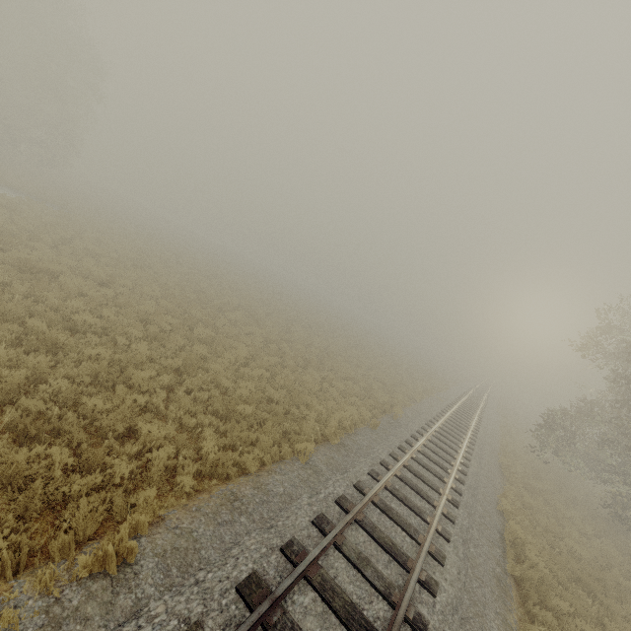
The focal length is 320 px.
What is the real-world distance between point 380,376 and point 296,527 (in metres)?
17.5

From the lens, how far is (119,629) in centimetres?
360

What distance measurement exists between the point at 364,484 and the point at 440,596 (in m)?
2.71

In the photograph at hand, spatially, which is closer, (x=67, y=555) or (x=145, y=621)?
(x=145, y=621)

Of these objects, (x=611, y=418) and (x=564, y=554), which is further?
(x=611, y=418)

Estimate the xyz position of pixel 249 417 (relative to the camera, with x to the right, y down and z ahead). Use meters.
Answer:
(-2.02, 3.14, 9.71)

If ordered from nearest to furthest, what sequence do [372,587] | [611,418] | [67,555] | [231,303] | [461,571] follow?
1. [67,555]
2. [372,587]
3. [461,571]
4. [611,418]
5. [231,303]

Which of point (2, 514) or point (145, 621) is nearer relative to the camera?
point (145, 621)

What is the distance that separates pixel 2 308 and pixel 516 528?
1626 centimetres

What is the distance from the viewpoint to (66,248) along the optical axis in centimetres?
1549

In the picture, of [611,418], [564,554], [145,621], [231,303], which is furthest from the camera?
[231,303]

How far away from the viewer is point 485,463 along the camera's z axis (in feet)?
51.8

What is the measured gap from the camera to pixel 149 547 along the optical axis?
182 inches

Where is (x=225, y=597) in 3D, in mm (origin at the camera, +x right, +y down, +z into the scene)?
(-1232, 3858, 4309)

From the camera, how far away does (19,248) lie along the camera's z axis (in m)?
13.4

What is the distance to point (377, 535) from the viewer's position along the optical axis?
6816mm

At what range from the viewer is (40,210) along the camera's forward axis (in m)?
21.5

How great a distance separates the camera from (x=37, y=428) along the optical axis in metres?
6.12

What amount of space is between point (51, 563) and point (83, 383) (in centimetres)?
485

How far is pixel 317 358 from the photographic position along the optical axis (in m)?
20.0
